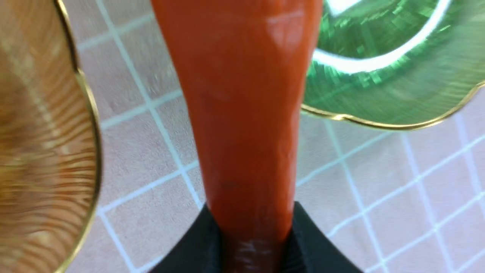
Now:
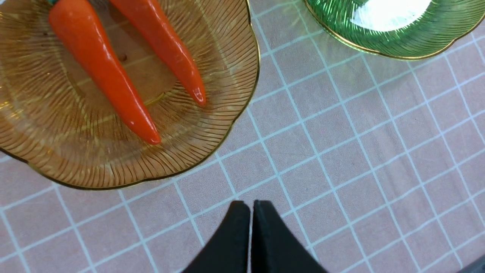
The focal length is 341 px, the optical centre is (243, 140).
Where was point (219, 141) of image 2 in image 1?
out of view
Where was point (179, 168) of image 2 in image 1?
out of view
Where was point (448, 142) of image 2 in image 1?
[445, 240]
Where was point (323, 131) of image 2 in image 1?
hidden
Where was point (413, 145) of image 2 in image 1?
[393, 251]
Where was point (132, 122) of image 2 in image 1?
out of view
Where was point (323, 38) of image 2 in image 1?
hidden
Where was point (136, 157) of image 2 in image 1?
out of view
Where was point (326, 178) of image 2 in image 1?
out of view
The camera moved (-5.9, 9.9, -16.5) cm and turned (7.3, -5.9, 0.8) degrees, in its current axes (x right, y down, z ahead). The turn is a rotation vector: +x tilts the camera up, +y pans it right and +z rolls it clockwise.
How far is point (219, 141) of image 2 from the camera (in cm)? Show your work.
In image 1: out of view, so can't triangulate
Depth ≈ 30.6 cm
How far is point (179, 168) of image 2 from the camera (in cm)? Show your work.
In image 1: out of view, so can't triangulate
Depth ≈ 29.9 cm
